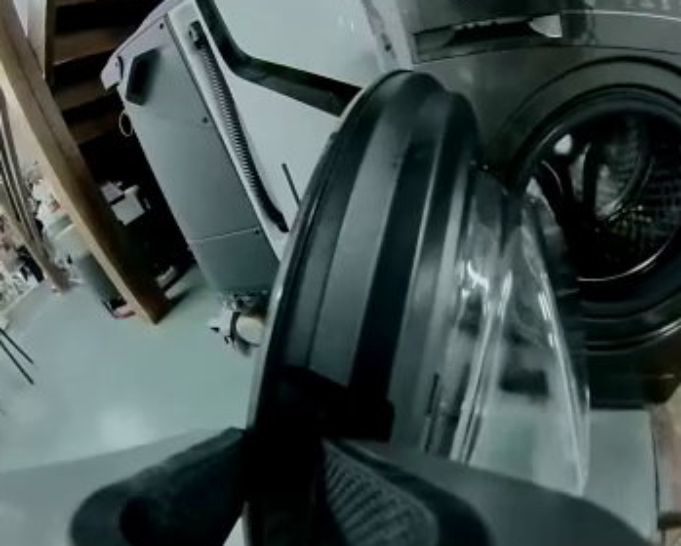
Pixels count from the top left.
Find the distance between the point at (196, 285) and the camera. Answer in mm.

1525mm

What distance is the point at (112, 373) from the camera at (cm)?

108.2cm

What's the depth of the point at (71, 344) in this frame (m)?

1.376m

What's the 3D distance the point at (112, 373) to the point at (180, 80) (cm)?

128.5cm

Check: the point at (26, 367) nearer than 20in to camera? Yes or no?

No

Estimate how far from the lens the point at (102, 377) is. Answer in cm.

107.1cm

